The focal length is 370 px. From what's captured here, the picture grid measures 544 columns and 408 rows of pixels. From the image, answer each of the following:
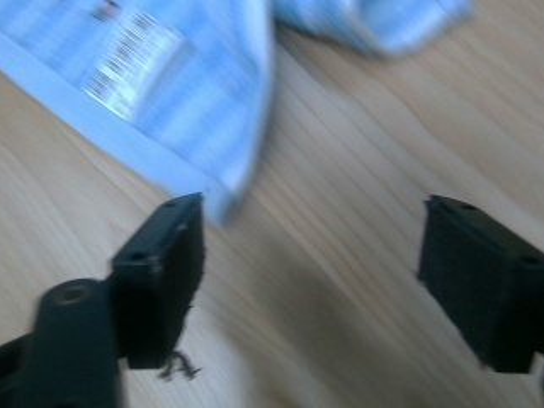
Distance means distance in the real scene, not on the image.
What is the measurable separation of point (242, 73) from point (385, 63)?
5.8 cm

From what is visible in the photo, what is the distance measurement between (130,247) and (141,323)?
0.015 meters

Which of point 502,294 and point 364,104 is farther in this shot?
point 364,104

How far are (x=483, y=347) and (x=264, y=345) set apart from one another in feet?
0.238

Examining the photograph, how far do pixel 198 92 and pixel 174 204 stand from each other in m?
0.074

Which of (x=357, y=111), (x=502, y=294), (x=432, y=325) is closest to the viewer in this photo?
(x=502, y=294)

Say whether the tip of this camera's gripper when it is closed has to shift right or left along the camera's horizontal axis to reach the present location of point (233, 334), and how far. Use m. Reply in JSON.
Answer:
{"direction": "left", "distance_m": 0.023}

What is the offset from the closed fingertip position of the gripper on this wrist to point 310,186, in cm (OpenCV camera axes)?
(0.4, -1.3, 2.6)

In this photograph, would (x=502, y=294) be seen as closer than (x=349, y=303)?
Yes

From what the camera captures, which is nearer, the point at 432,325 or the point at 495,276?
the point at 495,276

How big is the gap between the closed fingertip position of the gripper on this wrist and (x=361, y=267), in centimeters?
3.2

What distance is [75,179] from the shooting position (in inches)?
5.75

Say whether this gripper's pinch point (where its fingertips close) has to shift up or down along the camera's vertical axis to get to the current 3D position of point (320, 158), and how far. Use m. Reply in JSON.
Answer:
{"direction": "up", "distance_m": 0.024}

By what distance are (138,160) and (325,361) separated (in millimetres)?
102

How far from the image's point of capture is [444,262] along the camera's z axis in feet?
0.288

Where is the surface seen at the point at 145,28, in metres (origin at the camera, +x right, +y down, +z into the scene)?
(-0.055, -0.077, 0.161)

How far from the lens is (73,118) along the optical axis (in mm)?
153

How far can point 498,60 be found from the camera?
146 mm

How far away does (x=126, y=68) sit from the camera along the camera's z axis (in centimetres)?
15.7

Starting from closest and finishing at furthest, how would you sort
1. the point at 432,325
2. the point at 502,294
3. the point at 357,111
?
1. the point at 502,294
2. the point at 432,325
3. the point at 357,111

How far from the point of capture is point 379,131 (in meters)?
0.142

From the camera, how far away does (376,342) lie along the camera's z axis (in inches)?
4.87

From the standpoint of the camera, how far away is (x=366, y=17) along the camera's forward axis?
15.2 cm

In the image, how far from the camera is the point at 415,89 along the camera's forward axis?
145 mm

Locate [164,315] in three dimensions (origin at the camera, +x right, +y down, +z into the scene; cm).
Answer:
(-2.1, 2.1, 7.1)

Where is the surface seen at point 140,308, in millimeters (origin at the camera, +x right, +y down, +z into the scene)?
(-25, 20, 70)

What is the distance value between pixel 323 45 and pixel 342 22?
0.041 feet
